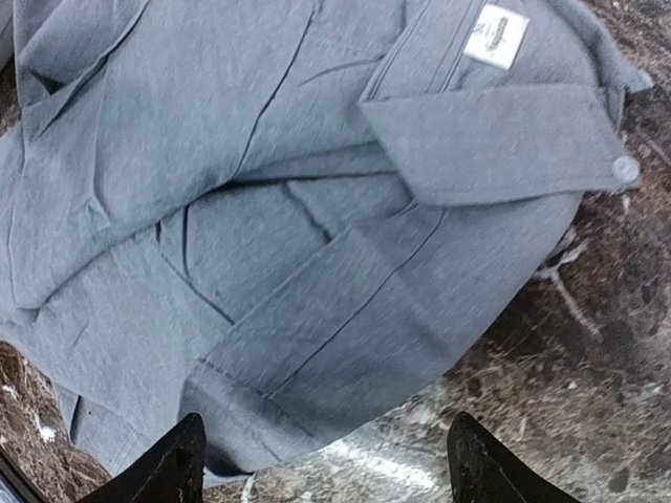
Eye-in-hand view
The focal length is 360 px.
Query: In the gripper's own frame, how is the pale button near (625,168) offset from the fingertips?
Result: 120 millimetres right, 72 millimetres up, 49 millimetres forward
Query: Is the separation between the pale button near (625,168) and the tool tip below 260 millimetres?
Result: yes
